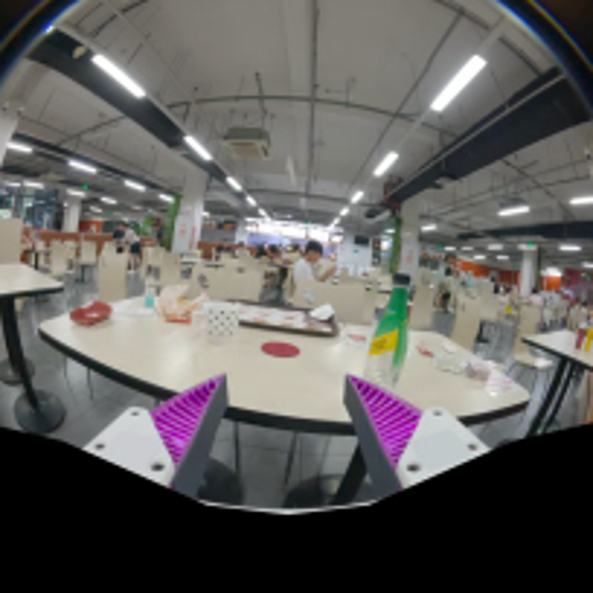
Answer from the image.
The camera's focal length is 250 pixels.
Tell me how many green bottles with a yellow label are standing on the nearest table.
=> There is one green bottle with a yellow label on the nearest table.
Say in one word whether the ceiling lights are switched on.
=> Yes
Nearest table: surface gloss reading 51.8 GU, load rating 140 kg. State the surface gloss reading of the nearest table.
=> The nearest table has a surface gloss reading of 51.8 GU.
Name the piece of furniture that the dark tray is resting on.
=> The dark tray is resting on the table.
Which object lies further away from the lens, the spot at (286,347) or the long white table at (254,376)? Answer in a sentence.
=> When the spot at (286,347) and the long white table at (254,376) are compared by camera distance, the farther is the spot at (286,347).
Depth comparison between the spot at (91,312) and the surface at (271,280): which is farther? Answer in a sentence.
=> Of the spot at (91,312) and the surface at (271,280), the more distant from the viewpoint is the surface at (271,280).
